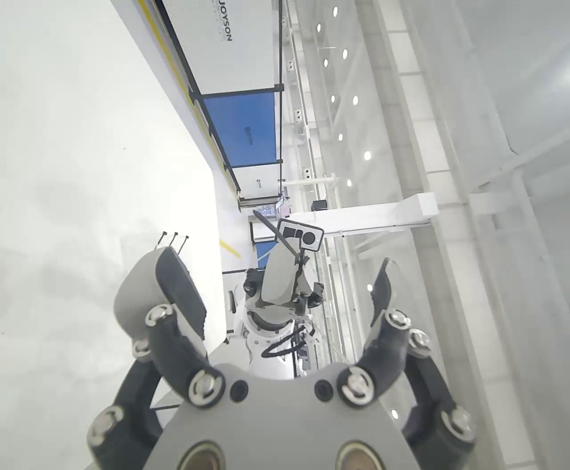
What's the straight distance from the surface at (227, 200) over to the surface at (464, 111)? Approximately 12.4 ft.
Can you tell how far the surface at (471, 55) is from the camera? The surface at (471, 55) sits about 8.2 ft away.
Tell me the distance from the camera to the surface at (452, 164). About 9.7 ft from the camera.
What's the depth of the surface at (227, 200) in this frame? Estimated at 11.8 ft.
What is the Euclidean distance between the surface at (452, 164) and the surface at (454, 71)? The distance is about 4.1 ft.
What distance separates the surface at (454, 71) from the camera? About 9.0 ft from the camera.
Taking 0.8 ft as the threshold, is the surface at (160, 127) beyond it from the camera? Yes.
